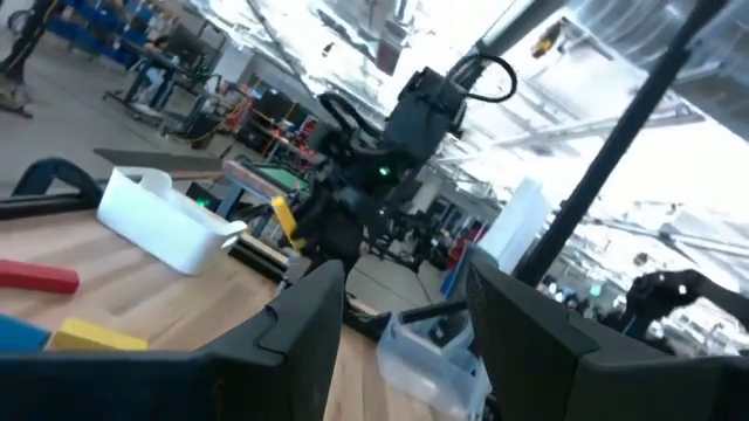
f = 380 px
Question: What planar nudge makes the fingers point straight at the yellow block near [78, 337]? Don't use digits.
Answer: Left by twenty-seven centimetres and down by sixteen centimetres.

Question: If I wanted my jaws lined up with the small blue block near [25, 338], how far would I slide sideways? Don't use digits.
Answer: Left by twenty-eight centimetres.

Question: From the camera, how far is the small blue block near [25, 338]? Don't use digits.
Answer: Twenty-nine centimetres.

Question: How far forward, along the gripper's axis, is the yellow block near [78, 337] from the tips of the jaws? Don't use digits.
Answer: Seventeen centimetres.

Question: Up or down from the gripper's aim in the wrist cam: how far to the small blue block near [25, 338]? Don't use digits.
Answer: Down by thirteen centimetres.

